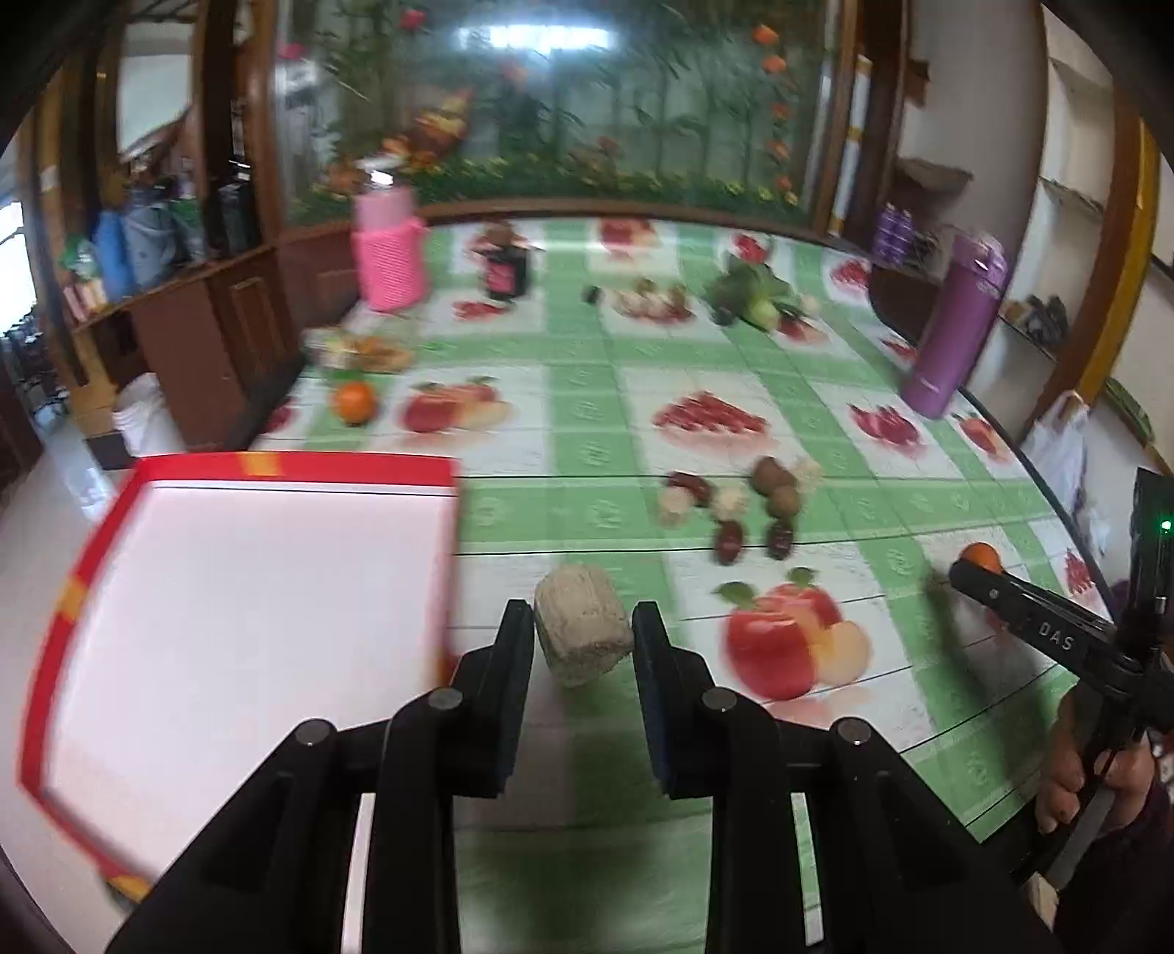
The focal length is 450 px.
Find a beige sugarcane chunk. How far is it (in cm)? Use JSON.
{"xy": [581, 634], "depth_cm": 12.0}
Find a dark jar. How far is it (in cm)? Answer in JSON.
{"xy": [504, 271], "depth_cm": 45.9}
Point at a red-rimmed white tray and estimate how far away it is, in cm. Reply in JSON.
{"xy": [219, 587], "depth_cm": 19.0}
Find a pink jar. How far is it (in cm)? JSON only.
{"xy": [388, 250], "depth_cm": 40.6}
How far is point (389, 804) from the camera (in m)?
0.050
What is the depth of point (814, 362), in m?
0.435
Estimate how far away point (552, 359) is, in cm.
38.7
